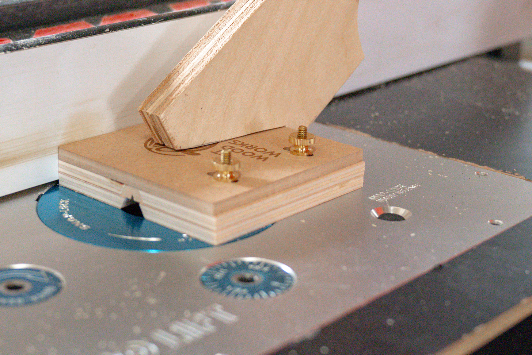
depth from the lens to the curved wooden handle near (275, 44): 0.526 m
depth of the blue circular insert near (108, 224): 0.488 m
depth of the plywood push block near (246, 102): 0.526 m
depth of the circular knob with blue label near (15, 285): 0.445 m
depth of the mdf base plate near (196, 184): 0.476 m
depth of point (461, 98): 0.673 m
